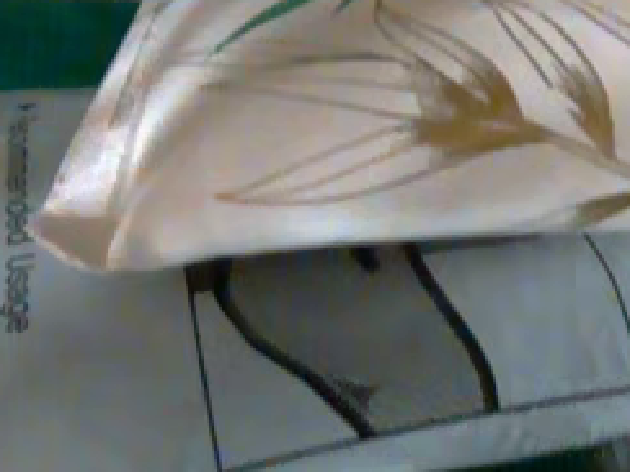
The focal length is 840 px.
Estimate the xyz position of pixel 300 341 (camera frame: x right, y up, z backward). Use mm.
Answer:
(-1, -10, -76)

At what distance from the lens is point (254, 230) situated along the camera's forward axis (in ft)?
0.243

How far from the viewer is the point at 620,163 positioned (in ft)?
0.239

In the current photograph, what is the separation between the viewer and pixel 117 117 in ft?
0.265

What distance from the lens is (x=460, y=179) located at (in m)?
0.073

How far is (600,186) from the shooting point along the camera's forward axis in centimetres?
7.3

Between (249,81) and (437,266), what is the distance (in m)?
0.024

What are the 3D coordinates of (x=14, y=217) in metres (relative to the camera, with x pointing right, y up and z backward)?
(-0.028, 0.002, -0.084)

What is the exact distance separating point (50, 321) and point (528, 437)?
1.73 inches

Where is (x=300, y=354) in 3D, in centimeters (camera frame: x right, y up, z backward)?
(-0.1, -1.1, -7.6)

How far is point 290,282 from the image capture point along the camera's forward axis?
80mm

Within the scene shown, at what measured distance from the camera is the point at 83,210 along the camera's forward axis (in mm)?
77

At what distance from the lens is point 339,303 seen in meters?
0.079

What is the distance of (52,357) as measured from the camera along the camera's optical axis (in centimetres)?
7.6

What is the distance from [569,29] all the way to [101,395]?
0.172ft
